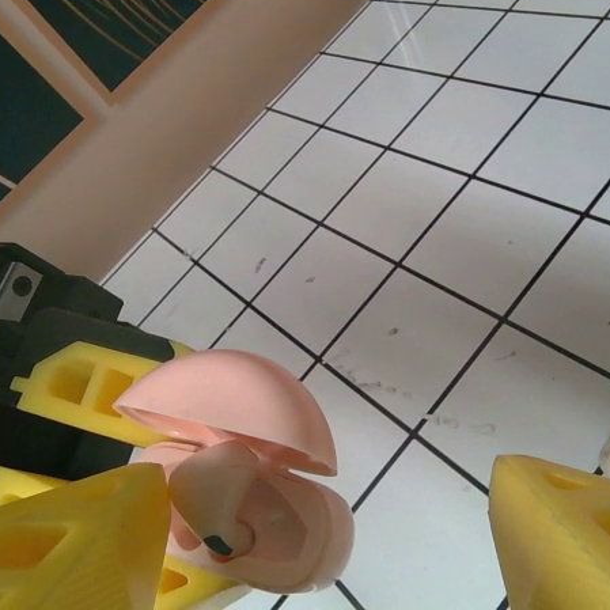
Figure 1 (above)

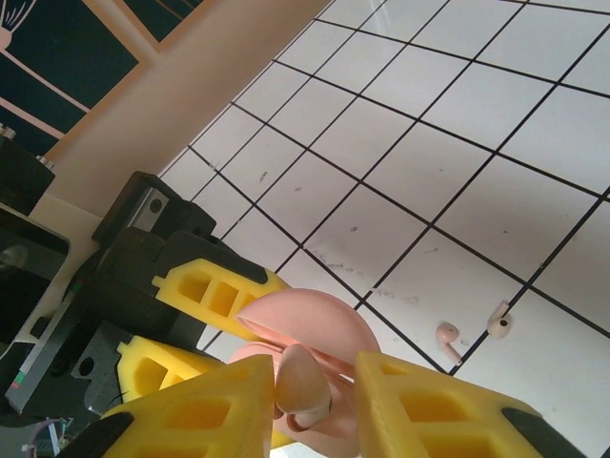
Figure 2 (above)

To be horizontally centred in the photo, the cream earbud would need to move left.
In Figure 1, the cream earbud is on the left.
